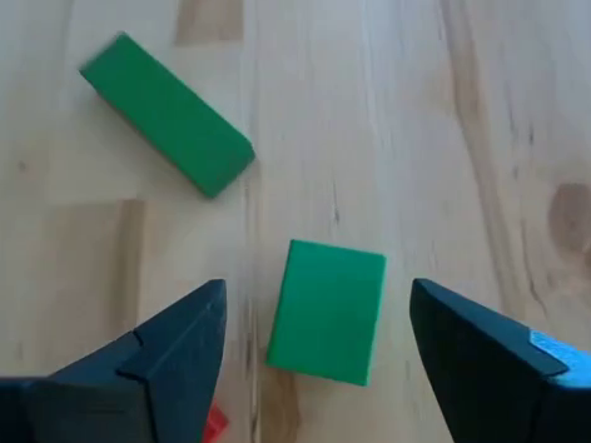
Which way would a fan aimed from the long green block at column 168, row 98 at the small green block at column 327, row 310 push the air, left or right as seen by the camera? Return JSON.
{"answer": "right"}
If the small green block at column 327, row 310 and the long green block at column 168, row 98 were packed into a tray keeping their left-to-right order from the photo, which end would the long green block at column 168, row 98 go in, left or right? Return JSON.
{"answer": "left"}
